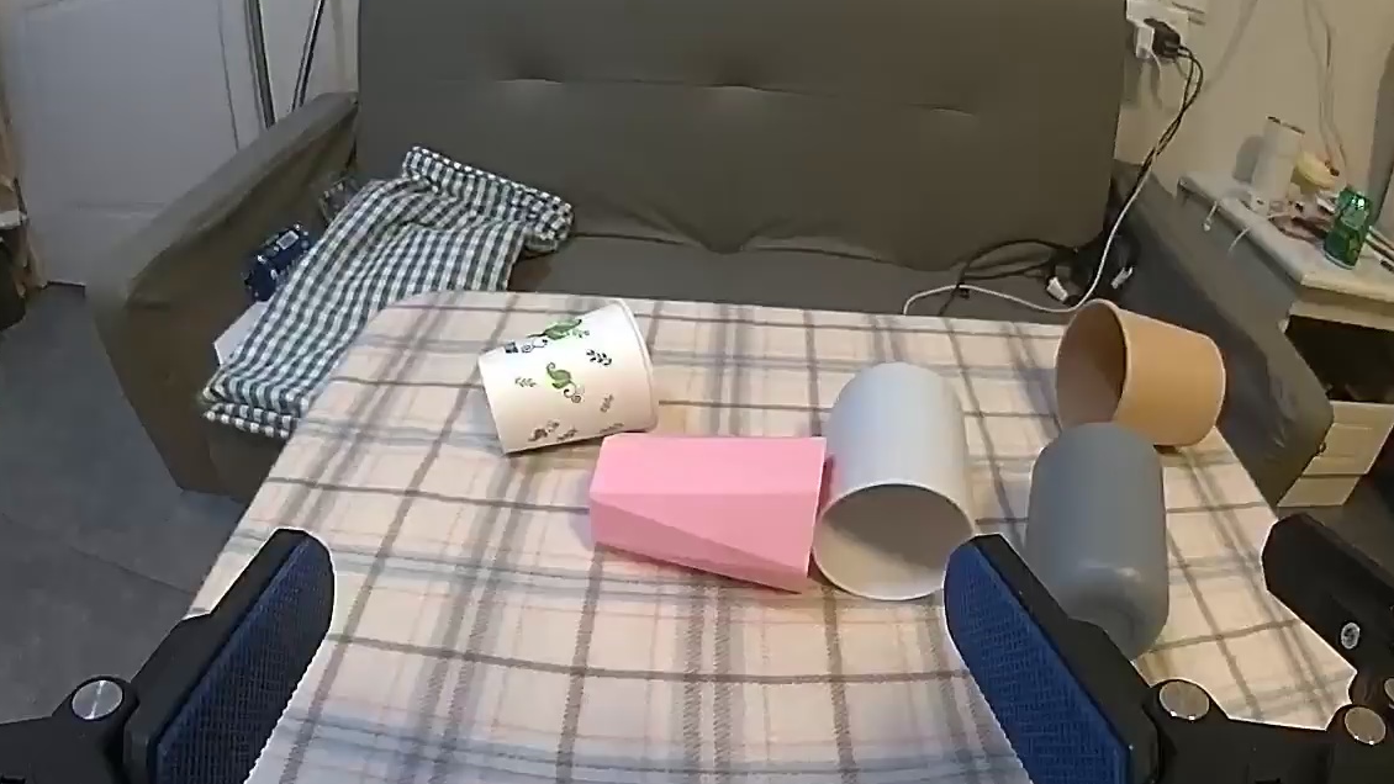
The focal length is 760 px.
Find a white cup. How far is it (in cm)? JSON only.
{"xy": [577, 379], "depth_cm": 37.2}
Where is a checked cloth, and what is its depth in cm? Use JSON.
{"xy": [523, 713], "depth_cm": 26.4}
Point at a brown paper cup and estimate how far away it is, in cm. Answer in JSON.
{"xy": [1160, 374], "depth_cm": 35.7}
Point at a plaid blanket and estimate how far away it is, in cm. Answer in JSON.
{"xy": [448, 223], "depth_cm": 98.2}
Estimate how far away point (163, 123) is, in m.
1.315
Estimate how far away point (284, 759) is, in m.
0.232
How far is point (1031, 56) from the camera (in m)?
0.927
